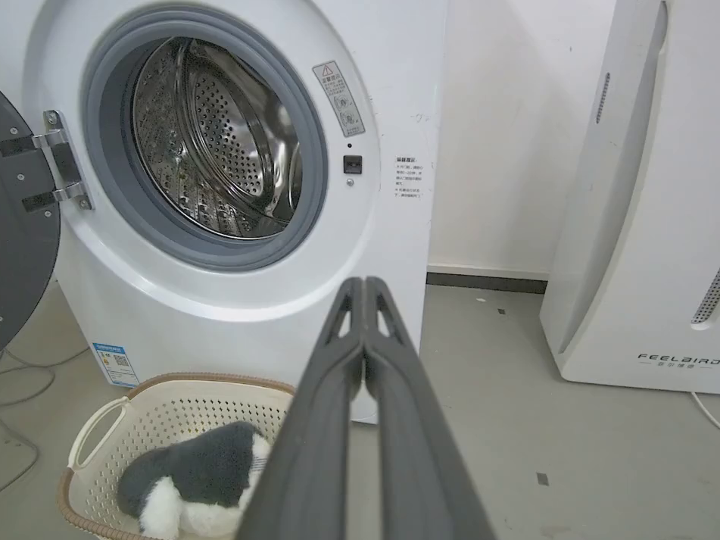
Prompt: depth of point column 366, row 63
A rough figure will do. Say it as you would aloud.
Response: thirty-seven centimetres

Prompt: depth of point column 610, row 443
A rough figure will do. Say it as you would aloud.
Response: sixty-four centimetres

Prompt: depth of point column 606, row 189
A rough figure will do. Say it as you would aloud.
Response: fifty-nine centimetres

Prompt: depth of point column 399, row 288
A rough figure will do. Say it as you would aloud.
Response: fifty centimetres

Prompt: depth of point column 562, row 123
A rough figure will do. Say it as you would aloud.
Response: eighty-one centimetres

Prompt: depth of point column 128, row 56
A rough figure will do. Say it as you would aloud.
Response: forty-three centimetres

